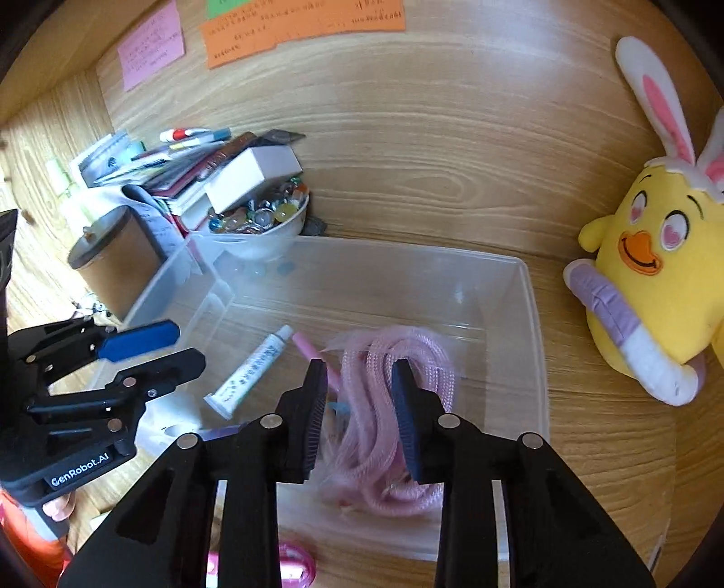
From the camera, how far is the spot at pixel (471, 288), in metres? Digits only.
0.178

From the camera's viewpoint, is the spot at pixel (250, 101) closer in than the spot at pixel (216, 470)? (Y/N)
N

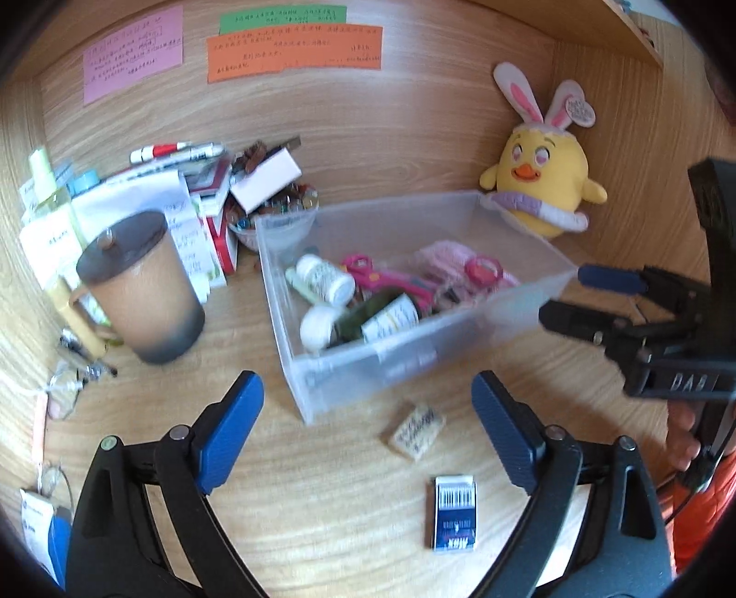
From the camera, how far is the spot at pixel (442, 292), in metres? Digits only.
0.246

From the camera's viewpoint, is the spot at pixel (536, 190) closer in than the spot at pixel (387, 69)? (Y/N)
N

